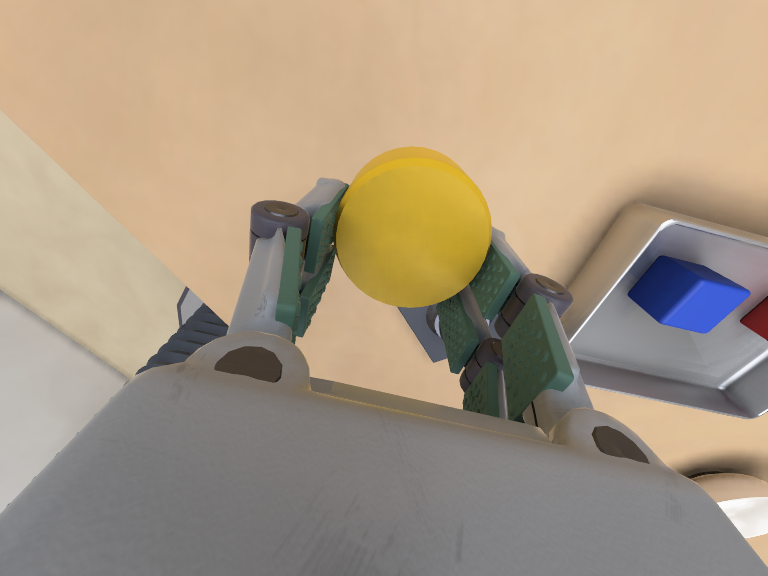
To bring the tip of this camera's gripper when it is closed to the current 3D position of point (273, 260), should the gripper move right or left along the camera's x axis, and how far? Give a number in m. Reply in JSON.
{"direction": "left", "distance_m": 0.030}

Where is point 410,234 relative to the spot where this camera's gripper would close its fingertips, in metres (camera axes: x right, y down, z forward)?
(0.004, -0.011, -0.023)

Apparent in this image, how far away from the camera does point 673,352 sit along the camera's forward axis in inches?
13.14

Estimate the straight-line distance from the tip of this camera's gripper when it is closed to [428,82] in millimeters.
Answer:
165

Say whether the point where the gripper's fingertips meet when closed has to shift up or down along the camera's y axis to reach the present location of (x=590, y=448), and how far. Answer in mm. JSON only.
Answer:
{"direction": "down", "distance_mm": 32}

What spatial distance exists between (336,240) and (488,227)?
5.5 cm

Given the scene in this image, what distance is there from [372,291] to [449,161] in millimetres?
57

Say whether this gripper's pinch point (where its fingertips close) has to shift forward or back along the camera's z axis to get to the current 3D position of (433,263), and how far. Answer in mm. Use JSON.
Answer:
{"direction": "back", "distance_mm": 17}

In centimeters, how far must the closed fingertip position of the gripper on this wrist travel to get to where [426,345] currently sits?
22.8

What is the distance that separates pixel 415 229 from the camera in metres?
0.10

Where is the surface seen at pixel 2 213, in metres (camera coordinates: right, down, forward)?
(-1.477, -0.288, 1.132)

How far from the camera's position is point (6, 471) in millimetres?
1160

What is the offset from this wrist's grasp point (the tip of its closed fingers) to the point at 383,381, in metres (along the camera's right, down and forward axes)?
(-0.007, 0.133, 0.261)

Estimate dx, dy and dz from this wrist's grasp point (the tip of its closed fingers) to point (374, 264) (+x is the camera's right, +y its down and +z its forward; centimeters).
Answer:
(-1.0, -0.1, -1.6)

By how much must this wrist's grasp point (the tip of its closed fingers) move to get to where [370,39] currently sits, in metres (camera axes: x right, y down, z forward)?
(-0.015, -0.162, 0.071)

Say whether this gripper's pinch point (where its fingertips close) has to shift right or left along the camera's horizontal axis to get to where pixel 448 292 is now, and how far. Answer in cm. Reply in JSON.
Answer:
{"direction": "right", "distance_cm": 2.0}

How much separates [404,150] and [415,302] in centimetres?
5.9

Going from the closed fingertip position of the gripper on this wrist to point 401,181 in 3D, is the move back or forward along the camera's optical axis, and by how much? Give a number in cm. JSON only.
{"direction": "back", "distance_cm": 3.3}

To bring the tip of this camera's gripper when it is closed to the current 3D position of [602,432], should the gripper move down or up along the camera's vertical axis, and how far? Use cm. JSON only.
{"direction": "down", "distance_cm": 3.1}

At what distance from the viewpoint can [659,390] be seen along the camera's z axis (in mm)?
331
